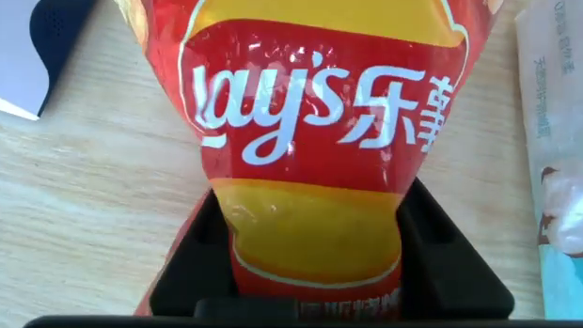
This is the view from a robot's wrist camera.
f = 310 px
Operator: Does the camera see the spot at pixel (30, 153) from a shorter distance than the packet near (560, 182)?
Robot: nope
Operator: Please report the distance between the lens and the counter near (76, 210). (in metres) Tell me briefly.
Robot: The distance between the lens and the counter near (76, 210) is 0.201 m.
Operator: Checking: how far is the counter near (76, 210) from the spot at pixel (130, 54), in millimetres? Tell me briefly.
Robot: distance from the counter near (76, 210) to the spot at pixel (130, 54) is roughly 112 mm
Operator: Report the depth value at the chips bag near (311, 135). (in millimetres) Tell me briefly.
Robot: The chips bag near (311, 135) lies at roughly 62 mm from the camera.
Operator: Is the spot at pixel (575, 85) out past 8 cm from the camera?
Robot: yep
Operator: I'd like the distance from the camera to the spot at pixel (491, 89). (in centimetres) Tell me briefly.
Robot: The camera is separated from the spot at pixel (491, 89) by 21.1 cm.
